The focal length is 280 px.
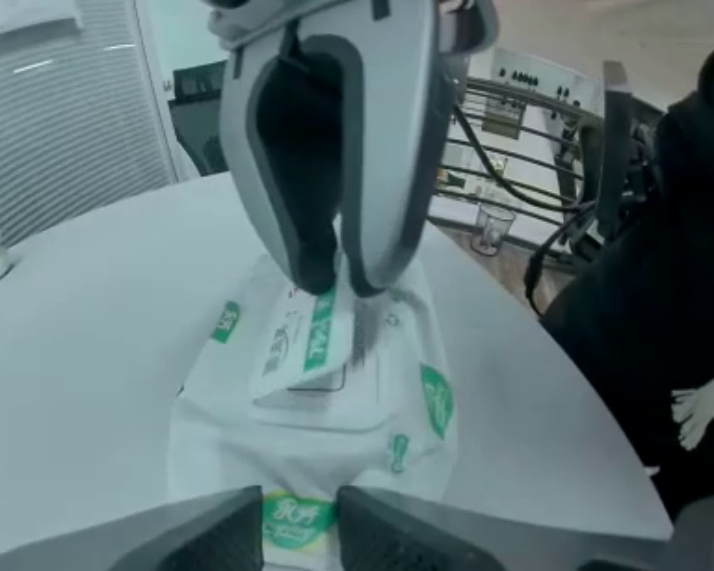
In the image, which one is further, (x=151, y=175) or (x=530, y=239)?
(x=530, y=239)

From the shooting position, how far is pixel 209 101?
3.380 ft

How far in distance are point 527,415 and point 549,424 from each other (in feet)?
0.055

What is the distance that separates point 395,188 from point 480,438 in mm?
140

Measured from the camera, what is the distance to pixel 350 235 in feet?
0.293

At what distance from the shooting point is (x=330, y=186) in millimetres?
132

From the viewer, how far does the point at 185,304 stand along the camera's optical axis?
7.68 inches

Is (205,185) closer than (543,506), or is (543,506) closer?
(543,506)

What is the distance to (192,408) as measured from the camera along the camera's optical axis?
0.104 meters

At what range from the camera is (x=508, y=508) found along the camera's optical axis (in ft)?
0.363

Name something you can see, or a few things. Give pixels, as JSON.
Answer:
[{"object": "pack", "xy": [400, 411]}]

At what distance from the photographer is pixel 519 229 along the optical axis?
1.825 m

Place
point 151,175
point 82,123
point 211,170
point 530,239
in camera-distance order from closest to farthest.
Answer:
point 82,123 → point 151,175 → point 211,170 → point 530,239

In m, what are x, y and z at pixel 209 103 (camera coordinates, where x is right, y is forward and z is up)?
(-0.581, 1.030, 0.810)

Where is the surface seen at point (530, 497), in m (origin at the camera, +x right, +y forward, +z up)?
(0.099, 0.115, -0.106)

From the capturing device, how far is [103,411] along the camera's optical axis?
117 millimetres

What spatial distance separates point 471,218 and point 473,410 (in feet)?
6.495

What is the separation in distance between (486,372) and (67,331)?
331mm
